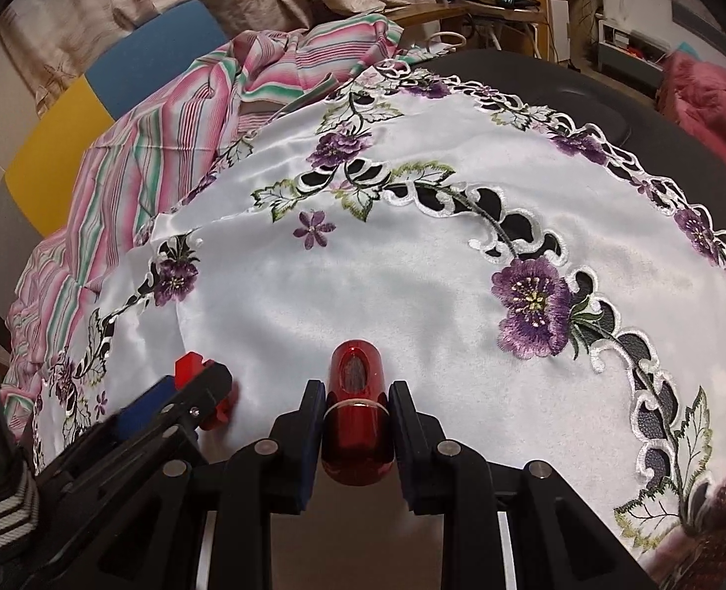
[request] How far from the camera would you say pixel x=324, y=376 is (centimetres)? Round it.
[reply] 16 cm
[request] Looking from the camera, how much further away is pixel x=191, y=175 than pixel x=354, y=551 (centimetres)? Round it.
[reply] 27 cm
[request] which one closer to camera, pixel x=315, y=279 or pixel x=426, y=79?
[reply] pixel x=315, y=279
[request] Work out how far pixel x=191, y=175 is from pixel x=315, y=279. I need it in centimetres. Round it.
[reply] 34 cm
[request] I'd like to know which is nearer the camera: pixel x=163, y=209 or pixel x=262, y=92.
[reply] pixel x=262, y=92
